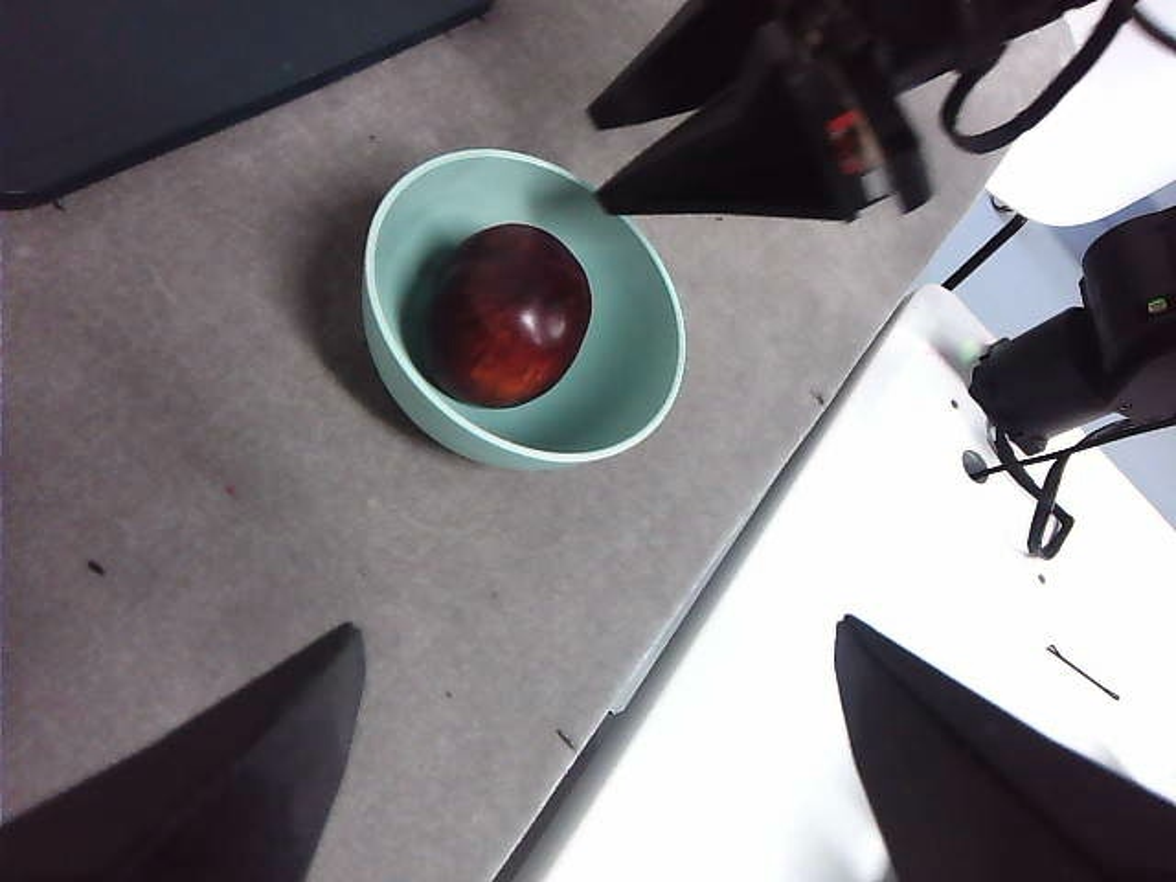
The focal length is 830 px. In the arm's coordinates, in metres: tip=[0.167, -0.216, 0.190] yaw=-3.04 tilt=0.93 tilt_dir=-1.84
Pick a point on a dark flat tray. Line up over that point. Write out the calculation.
Dark flat tray: at (182, 74)
Where the gripper would land: (365, 772)
Offset right in the image ~ -0.101 m
Offset up in the image ~ 0.233 m
Image right, in the arm's axes = (cos(yaw), sin(yaw)) = (cos(-3.04), sin(-3.04)) = (-0.995, -0.101)
Image up, in the arm's axes = (-sin(yaw), cos(yaw)) = (0.101, -0.995)
Move = offset right * image right + offset up * image up = -0.101 * (-0.995, -0.101) + 0.233 * (0.101, -0.995) = (0.124, -0.222) m
New position = tip + move = (0.167, -0.216) + (0.124, -0.222) = (0.291, -0.438) m
Distance to move = sqrt(0.124**2 + (-0.222)**2) = 0.254 m
Already lined up (within 0.02 m)? 0.254 >= 0.02, so no
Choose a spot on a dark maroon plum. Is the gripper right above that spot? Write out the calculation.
Dark maroon plum: at (509, 315)
Where the gripper would land: (365, 772)
Offset right in the image ~ 0.018 m
Offset up in the image ~ 0.138 m
Image right, in the arm's axes = (cos(yaw), sin(yaw)) = (cos(-3.04), sin(-3.04)) = (-0.995, -0.101)
Image up, in the arm's axes = (-sin(yaw), cos(yaw)) = (0.101, -0.995)
Move = offset right * image right + offset up * image up = 0.018 * (-0.995, -0.101) + 0.138 * (0.101, -0.995) = (-0.004, -0.139) m
New position = tip + move = (0.167, -0.216) + (-0.004, -0.139) = (0.163, -0.355) m
Distance to move = sqrt((-0.004)**2 + (-0.139)**2) = 0.139 m
Lined up (within 0.02 m)? 0.139 >= 0.02, so no
